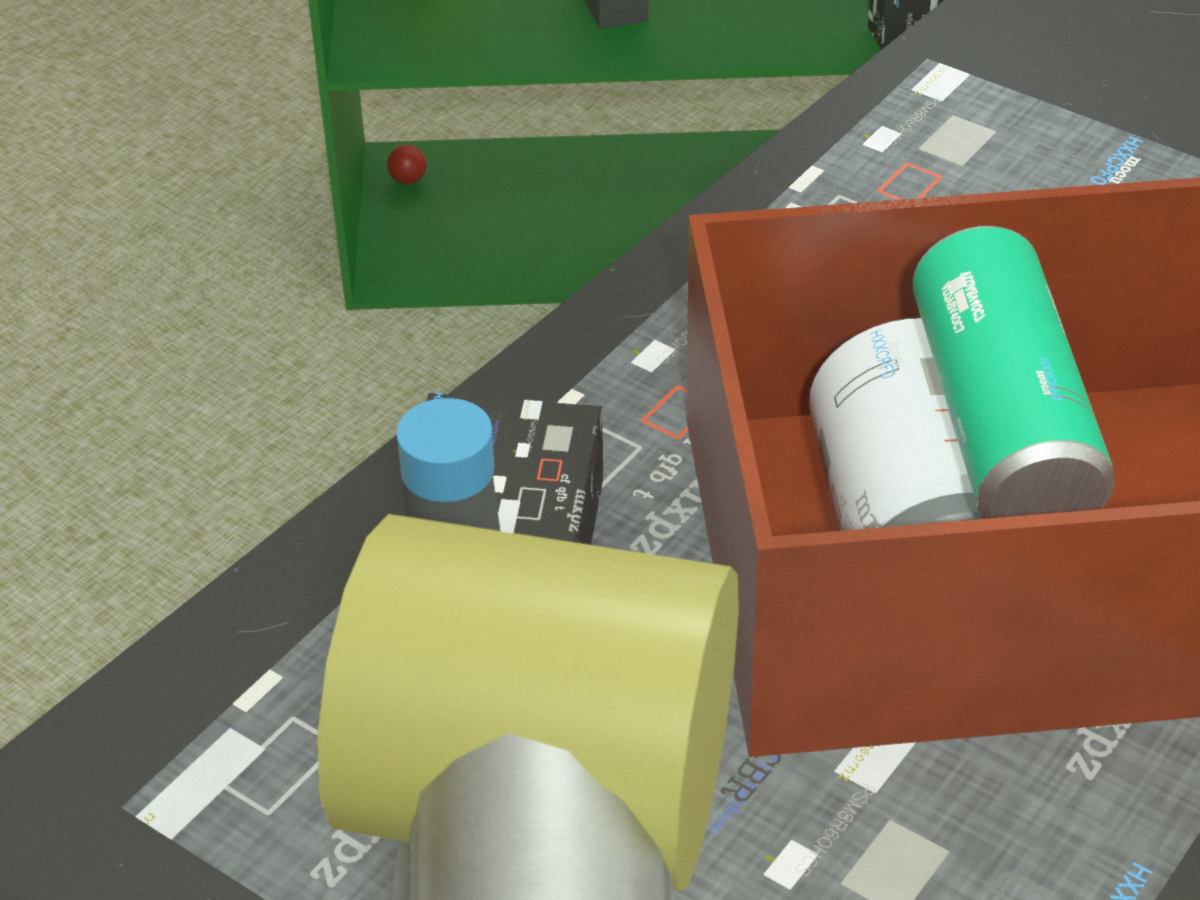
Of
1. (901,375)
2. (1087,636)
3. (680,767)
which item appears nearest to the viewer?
(680,767)

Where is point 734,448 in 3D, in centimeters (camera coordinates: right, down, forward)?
(5.2, -0.1, 88.7)

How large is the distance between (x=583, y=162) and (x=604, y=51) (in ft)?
1.08

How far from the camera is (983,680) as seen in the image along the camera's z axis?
904mm

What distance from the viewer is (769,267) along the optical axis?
1.00m

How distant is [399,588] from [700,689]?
0.251 ft

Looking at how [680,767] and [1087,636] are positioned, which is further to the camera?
[1087,636]

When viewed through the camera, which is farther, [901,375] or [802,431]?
[802,431]

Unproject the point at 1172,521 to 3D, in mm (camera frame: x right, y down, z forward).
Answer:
(212, 26, 851)

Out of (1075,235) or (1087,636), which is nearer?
(1087,636)

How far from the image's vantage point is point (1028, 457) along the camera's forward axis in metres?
0.86

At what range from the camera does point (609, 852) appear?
52.9cm

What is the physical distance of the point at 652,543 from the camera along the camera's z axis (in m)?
1.01

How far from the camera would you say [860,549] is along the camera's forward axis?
2.772ft

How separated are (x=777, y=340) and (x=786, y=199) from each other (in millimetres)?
177

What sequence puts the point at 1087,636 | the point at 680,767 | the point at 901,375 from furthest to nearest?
the point at 901,375 > the point at 1087,636 > the point at 680,767

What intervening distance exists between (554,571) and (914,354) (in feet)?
1.44

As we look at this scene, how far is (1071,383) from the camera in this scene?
88.6 cm

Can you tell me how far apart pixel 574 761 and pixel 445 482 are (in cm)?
19.8

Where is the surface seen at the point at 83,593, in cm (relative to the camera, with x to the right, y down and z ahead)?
(-46.4, 12.9, 206.3)

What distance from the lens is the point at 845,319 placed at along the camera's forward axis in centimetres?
102.6

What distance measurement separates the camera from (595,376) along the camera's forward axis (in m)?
1.09
